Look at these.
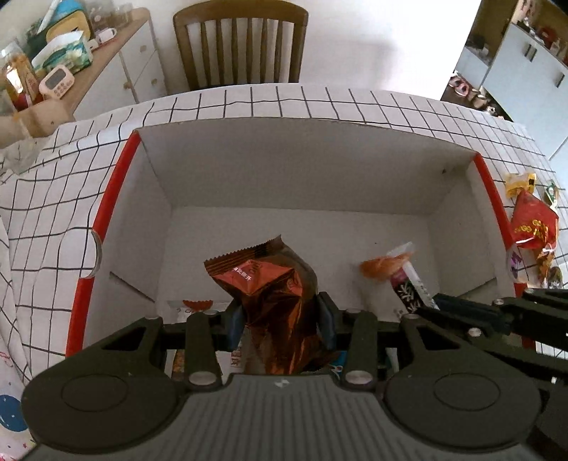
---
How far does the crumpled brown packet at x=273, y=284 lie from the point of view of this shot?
13.1 cm

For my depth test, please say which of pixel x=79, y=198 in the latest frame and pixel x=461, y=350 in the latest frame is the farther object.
pixel x=79, y=198 in the latest frame

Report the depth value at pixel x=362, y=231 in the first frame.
24.3 cm

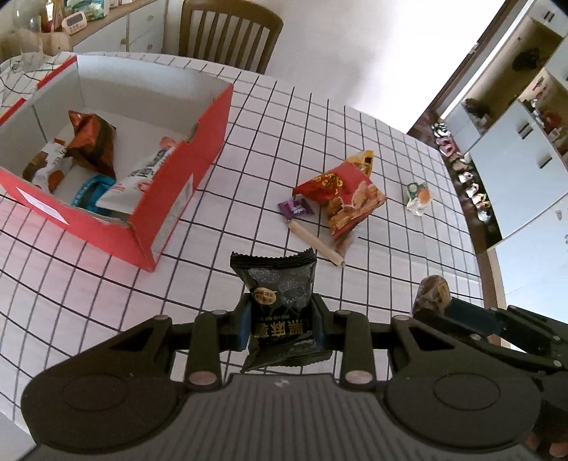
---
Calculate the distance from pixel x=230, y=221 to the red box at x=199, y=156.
8.3 cm

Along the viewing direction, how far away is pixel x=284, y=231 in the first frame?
24.0 cm

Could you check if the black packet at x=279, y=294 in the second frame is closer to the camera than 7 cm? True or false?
false

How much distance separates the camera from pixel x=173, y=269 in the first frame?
22.0 cm

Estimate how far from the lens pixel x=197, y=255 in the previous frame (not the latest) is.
22.6 cm

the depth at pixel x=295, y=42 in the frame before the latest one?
66.5 cm

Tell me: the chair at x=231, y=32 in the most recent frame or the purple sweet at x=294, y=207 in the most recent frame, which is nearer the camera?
the purple sweet

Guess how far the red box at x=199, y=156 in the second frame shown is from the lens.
26.5 cm

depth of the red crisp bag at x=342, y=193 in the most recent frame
29.9 cm

